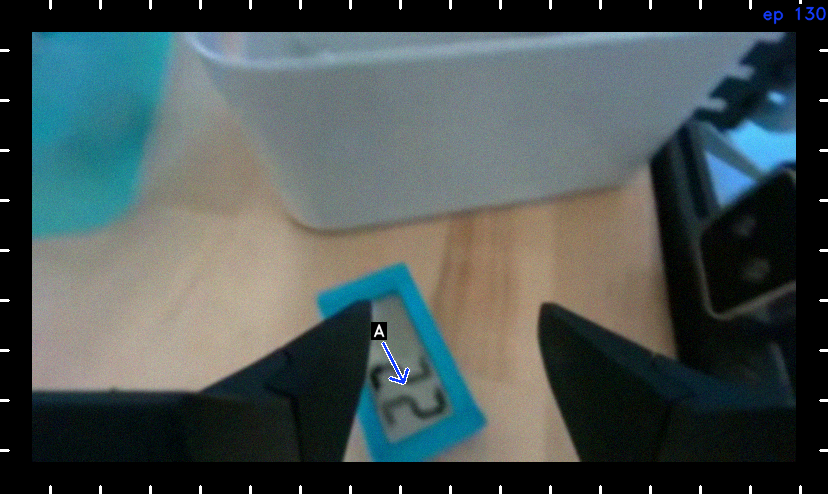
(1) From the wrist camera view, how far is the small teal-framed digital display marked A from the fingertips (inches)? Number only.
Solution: 1.2
